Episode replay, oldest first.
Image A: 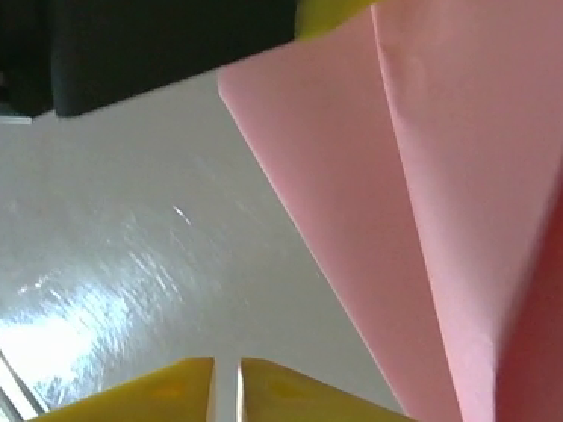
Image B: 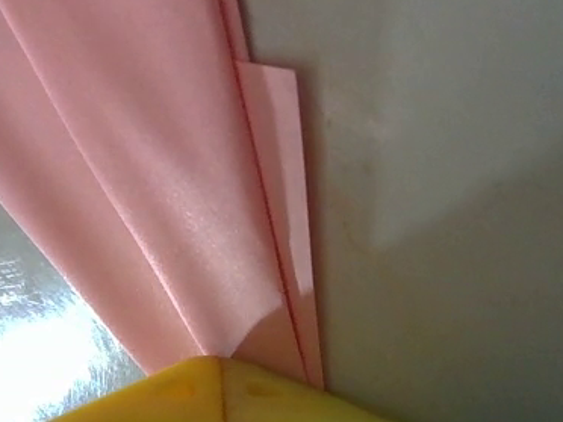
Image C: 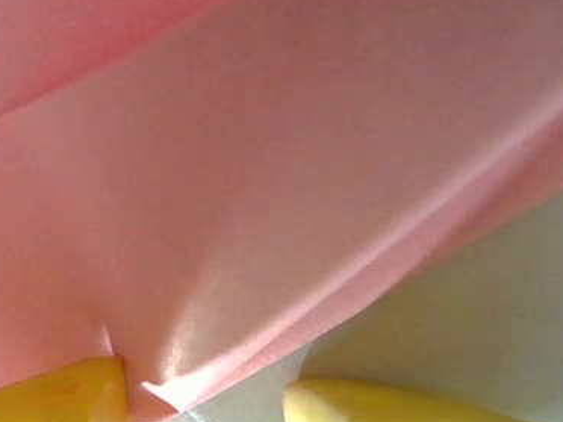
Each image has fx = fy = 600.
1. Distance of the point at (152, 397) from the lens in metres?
0.092 m.
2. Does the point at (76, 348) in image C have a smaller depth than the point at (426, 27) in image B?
No.
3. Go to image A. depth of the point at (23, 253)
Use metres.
0.275 m.
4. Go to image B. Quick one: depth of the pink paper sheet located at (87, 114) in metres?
0.081 m.
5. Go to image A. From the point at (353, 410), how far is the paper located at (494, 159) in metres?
0.066 m.
